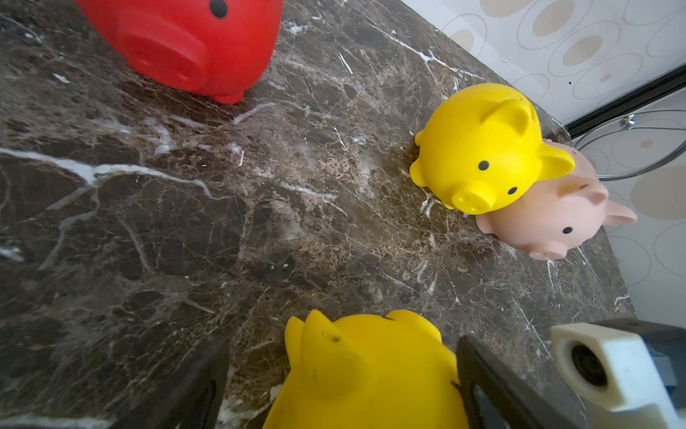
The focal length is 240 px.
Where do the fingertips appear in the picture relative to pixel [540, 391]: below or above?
above

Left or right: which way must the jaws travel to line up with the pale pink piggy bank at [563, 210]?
right

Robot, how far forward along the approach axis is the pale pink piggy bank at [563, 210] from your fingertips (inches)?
5 inches

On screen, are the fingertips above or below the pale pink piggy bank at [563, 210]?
below

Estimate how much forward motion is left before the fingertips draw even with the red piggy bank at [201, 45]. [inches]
3 inches

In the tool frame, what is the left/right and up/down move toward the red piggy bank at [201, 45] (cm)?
7 centimetres to the left; 10 centimetres up

